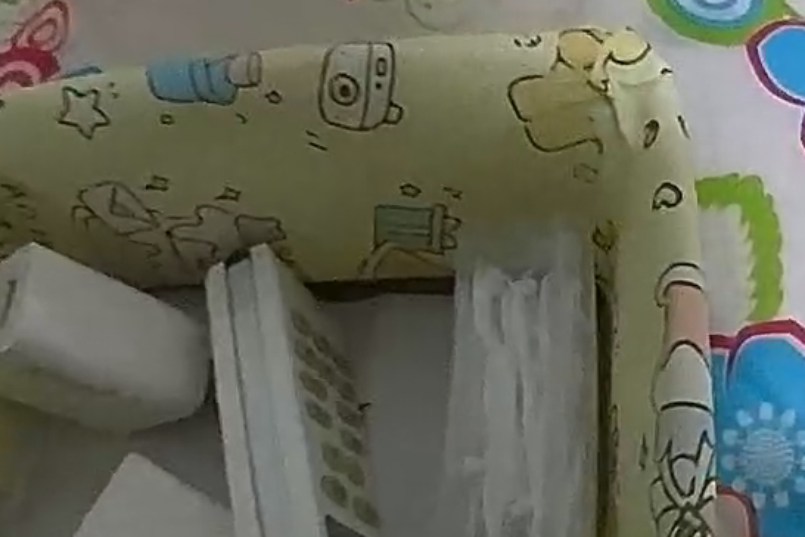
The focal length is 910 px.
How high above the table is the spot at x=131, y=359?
0.049 m
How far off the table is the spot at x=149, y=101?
0.093 m
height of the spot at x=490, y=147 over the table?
0.074 m
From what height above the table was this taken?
0.237 m
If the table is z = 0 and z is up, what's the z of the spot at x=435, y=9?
0.000 m
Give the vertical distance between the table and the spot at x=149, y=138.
0.084 m
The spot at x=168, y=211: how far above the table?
0.058 m
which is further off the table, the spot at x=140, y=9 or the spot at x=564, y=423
the spot at x=564, y=423
